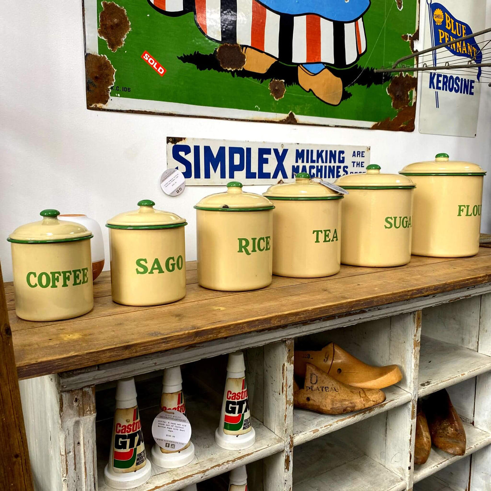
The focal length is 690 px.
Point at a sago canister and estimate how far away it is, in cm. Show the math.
Pixel: (147, 256)
Endpoints: (145, 199), (148, 304)
Size in the image = sqrt((148 - 145)^2 + (304 - 199)^2) = 105 px
Real size ≈ 17.9 cm
Distance from the camera = focal length * real size / size in the image = 690 * 17.9 / 105 = 117.6 cm
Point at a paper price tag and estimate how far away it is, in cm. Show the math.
Pixel: (171, 430)
Endpoints: (162, 411), (180, 450)
Size in the image = sqrt((180 - 162)^2 + (450 - 411)^2) = 43 px
Real size ≈ 7.1 cm
Distance from the camera = focal length * real size / size in the image = 690 * 7.1 / 43 = 113.9 cm
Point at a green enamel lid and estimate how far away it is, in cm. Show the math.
Pixel: (49, 230)
Endpoints: (9, 235), (89, 230)
Size in the image = sqrt((89 - 9)^2 + (235 - 230)^2) = 80 px
Real size ≈ 12.8 cm
Distance from the camera = focal length * real size / size in the image = 690 * 12.8 / 80 = 110.4 cm
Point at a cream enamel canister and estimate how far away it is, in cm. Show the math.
Pixel: (52, 268)
Endpoints: (48, 210), (55, 319)
Size in the image = sqrt((55 - 48)^2 + (319 - 210)^2) = 109 px
Real size ≈ 17.6 cm
Distance from the camera = focal length * real size / size in the image = 690 * 17.6 / 109 = 111.4 cm
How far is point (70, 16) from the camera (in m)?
1.40
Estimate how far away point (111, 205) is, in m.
1.49
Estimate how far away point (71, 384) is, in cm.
101.6
